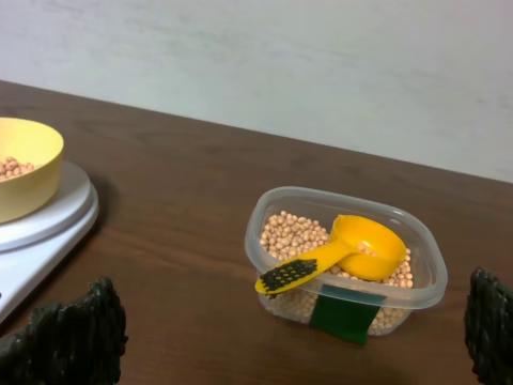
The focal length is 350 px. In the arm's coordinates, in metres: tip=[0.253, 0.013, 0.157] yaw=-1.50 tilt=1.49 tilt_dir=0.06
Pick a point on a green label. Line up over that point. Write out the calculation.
Green label: pixel (343, 320)
Spot straight below the gripper: below the image
Offset right in the image ~ 0.066 m
Offset up in the image ~ 0.121 m
Image right, in the arm's axes = (cos(yaw), sin(yaw)) = (cos(-1.50), sin(-1.50)) = (0.071, -0.997)
Image up, in the arm's axes = (-sin(yaw), cos(yaw)) = (0.997, 0.071)
Move = offset right * image right + offset up * image up = 0.066 * (0.071, -0.997) + 0.121 * (0.997, 0.071) = (0.125, -0.057) m
Goal = tip + move = (0.253, 0.013) + (0.125, -0.057) = (0.378, -0.044) m
Length of the move = sqrt(0.125**2 + (-0.057)**2) = 0.137 m
Already lined up (within 0.02 m)? 0.137 >= 0.02, so no
